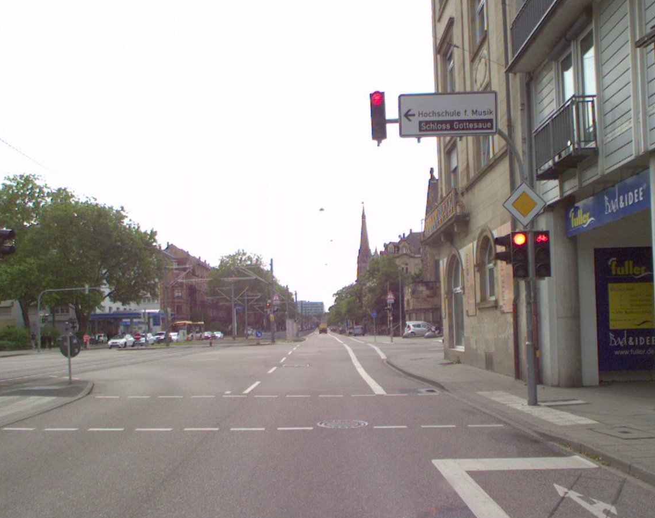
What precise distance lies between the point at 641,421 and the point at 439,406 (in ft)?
10.7

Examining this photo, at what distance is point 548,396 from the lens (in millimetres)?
10794

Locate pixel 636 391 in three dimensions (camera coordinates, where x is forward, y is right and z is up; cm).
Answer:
(1079, 595, -255)

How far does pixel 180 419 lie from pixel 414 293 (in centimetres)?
6479

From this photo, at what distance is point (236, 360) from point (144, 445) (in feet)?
62.5

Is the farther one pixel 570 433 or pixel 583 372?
pixel 583 372

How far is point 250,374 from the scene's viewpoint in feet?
57.6

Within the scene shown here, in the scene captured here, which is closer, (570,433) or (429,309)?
(570,433)

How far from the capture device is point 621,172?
10.4m

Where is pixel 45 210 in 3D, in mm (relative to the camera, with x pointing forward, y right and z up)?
(70876, -35833, 5809)

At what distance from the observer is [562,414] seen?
870 cm

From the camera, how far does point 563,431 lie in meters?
7.15

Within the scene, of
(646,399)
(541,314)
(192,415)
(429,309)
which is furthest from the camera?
(429,309)

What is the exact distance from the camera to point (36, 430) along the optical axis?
7.70 m

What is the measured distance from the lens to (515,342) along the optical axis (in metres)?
13.5

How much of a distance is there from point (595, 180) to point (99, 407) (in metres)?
10.4

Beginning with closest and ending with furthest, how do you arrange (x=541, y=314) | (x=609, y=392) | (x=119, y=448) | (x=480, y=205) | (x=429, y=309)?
(x=119, y=448) → (x=609, y=392) → (x=541, y=314) → (x=480, y=205) → (x=429, y=309)

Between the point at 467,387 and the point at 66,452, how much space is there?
29.1 ft

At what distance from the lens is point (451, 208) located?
18180mm

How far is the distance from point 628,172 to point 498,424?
5702 millimetres

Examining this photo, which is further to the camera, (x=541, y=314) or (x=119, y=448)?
(x=541, y=314)

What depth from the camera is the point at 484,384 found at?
12877 mm

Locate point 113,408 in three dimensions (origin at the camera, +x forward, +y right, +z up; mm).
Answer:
(9924, -3950, -2710)
